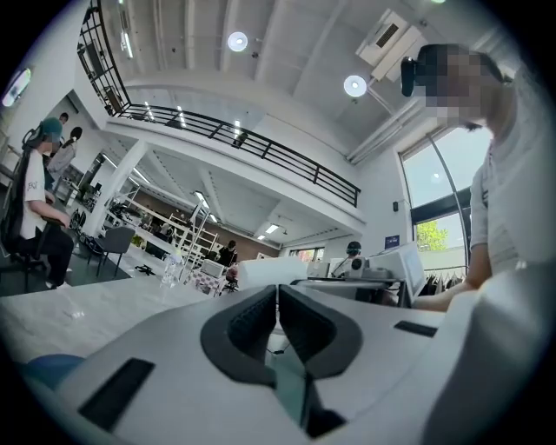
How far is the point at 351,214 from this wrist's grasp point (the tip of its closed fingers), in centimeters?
313.0

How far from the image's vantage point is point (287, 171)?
2491 mm

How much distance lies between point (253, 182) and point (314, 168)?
1710 mm

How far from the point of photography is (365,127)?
10.693ft

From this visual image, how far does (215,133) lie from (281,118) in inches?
80.46

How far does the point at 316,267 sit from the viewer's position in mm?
3227

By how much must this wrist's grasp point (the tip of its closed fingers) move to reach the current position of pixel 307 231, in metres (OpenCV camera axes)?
(1.123, 0.313, 4.552)

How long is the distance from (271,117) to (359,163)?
3.146 meters

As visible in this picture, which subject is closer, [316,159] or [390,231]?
[390,231]

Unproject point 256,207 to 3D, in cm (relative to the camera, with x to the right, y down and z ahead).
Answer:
(-63.8, -45.6, 413.3)

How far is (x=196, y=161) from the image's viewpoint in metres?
2.200

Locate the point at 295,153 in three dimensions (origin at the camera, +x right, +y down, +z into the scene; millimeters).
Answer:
(465, -1664, 2970)

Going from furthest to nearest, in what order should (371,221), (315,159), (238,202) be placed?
1. (238,202)
2. (315,159)
3. (371,221)

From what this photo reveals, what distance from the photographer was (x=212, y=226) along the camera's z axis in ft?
21.492

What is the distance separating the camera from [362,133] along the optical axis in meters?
3.480

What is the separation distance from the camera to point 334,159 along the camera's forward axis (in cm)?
355.4

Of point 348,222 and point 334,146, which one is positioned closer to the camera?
point 348,222

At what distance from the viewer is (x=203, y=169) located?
2724mm

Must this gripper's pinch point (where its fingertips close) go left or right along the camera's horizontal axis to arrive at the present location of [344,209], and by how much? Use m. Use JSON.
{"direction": "right", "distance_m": 1.484}

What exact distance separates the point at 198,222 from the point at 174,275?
6.867 metres

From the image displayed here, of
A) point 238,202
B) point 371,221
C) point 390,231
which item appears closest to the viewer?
point 390,231

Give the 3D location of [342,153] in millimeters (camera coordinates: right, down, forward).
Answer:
(2152, -2228, 3738)

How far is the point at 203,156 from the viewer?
2.168 metres

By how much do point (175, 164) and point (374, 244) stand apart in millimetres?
5605

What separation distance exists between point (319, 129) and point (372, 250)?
12.350ft

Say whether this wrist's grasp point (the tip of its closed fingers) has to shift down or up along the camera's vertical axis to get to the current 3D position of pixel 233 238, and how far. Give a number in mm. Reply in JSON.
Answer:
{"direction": "down", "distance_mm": 853}

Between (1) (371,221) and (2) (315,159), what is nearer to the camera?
(1) (371,221)
